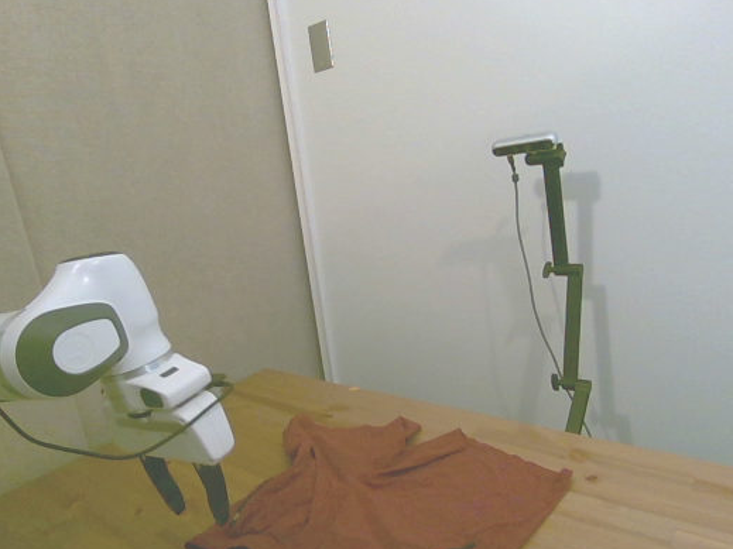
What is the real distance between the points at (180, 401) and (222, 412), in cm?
5.2
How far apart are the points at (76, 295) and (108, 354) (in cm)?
7.0
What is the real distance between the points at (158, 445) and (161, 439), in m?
0.014
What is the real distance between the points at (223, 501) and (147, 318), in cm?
24.9
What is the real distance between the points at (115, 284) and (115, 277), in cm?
0.8
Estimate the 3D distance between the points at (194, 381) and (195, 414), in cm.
3.7
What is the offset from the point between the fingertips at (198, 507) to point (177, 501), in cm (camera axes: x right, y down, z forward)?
-3.4, 0.0, 2.1
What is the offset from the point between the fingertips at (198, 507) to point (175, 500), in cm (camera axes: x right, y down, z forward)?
-3.5, -0.2, 1.9
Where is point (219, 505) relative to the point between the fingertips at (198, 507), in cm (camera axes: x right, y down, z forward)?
3.5, -1.4, -3.3
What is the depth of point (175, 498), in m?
0.739
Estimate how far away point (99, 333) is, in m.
0.567
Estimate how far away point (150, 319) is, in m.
0.644
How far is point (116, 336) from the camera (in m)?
0.583
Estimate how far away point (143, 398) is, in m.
0.624
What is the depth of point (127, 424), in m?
0.700
